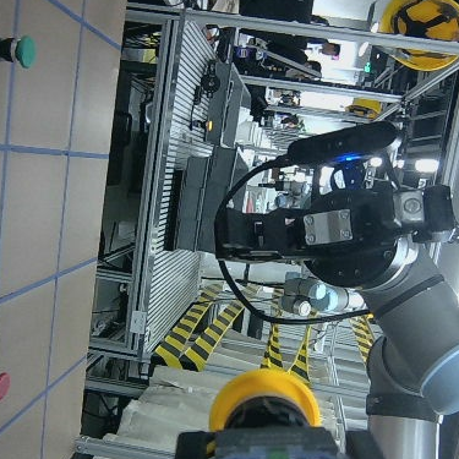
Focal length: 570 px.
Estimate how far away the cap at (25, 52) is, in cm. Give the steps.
Real size ≈ 4.2 cm
Endpoints: (25, 36), (25, 67)
Size in pixels = 67 − 36 = 31 px
Distance = focal length × real size ÷ size in pixels = 570 × 4.2 ÷ 31 = 77.2 cm
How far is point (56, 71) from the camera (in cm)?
102.0
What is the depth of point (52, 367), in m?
1.173
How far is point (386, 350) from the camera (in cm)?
54.6
